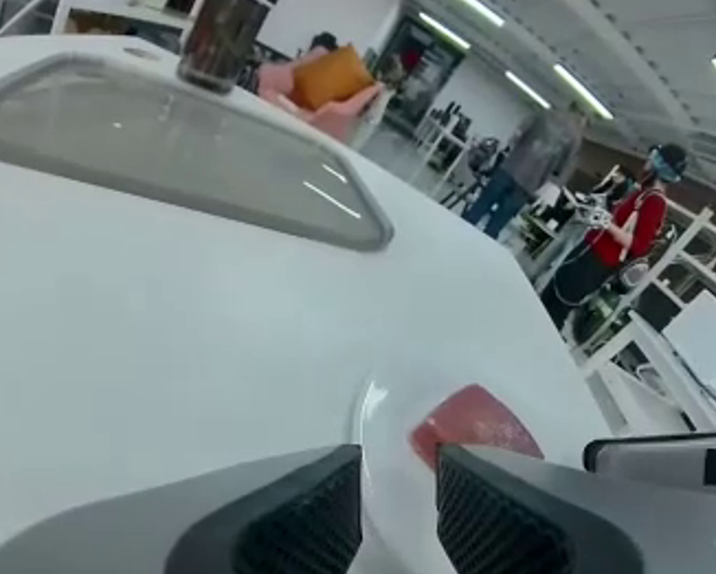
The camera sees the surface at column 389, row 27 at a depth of 489.2 centimetres.
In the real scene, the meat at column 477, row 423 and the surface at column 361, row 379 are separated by 6.5 centimetres, point to point.
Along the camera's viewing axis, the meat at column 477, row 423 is 15.7 centimetres out.
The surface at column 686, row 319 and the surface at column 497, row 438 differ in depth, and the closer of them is the surface at column 497, row 438.
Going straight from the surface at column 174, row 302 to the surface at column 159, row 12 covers 252.8 centimetres.
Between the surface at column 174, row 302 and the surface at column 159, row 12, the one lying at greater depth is the surface at column 159, row 12.
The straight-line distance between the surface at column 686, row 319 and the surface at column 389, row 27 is 617.6 centimetres.
